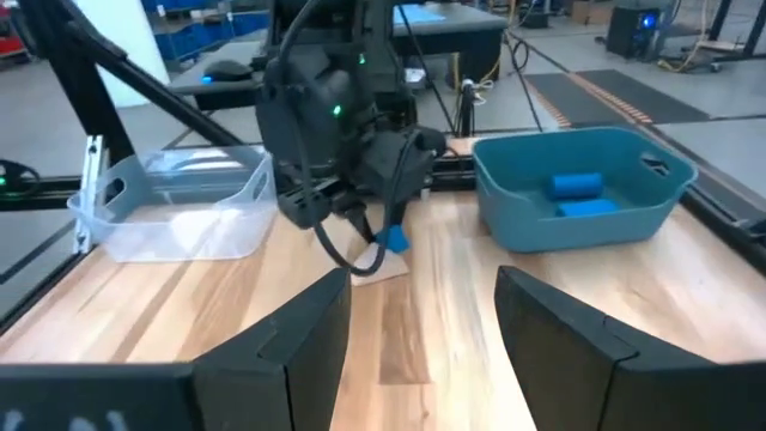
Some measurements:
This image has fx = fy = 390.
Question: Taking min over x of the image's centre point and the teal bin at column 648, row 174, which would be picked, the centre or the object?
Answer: The centre.

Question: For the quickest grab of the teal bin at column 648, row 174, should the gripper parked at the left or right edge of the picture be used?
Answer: Right.

